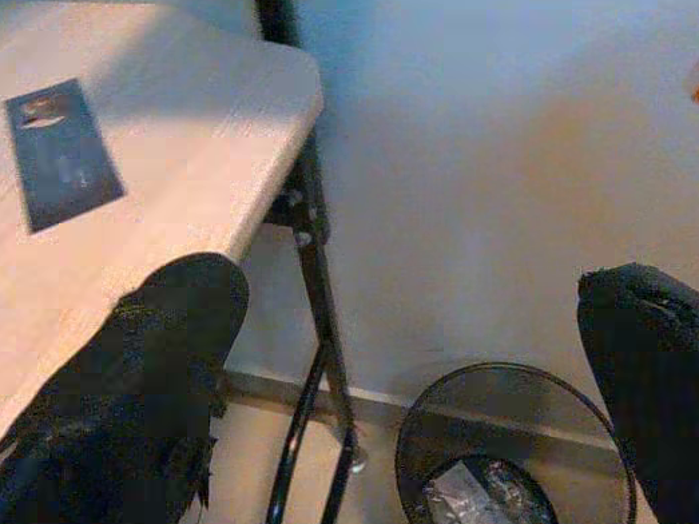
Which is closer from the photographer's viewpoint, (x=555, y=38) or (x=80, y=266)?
(x=80, y=266)

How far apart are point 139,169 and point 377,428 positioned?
2.320 ft

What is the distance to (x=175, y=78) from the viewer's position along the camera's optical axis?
1.038 feet

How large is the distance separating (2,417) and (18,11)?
34.9 centimetres

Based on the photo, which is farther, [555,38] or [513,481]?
[513,481]

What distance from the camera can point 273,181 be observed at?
257mm

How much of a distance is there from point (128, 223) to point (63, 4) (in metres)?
0.26

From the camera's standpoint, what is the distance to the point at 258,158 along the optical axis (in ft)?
0.85

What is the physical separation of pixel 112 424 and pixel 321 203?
1.486 ft

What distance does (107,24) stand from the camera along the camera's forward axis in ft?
1.21

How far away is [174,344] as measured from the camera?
0.07 meters

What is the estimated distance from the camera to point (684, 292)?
0.08 metres

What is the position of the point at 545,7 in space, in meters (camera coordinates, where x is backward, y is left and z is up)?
(-0.342, -0.127, 0.165)

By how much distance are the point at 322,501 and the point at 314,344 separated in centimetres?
25.0

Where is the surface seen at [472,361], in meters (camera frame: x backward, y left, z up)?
(-0.706, -0.160, -0.129)

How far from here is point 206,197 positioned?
243 mm

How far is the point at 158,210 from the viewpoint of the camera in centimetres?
23.9

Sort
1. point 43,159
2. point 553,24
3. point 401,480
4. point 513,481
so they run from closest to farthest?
point 43,159 < point 553,24 < point 401,480 < point 513,481

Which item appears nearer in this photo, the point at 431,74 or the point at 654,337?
the point at 654,337

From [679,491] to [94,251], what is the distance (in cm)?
21.6

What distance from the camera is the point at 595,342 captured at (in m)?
0.10

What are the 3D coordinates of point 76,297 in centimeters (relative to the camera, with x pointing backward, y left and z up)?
(-20.9, 10.3, -1.3)

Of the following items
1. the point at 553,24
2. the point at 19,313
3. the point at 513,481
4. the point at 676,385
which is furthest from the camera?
the point at 513,481
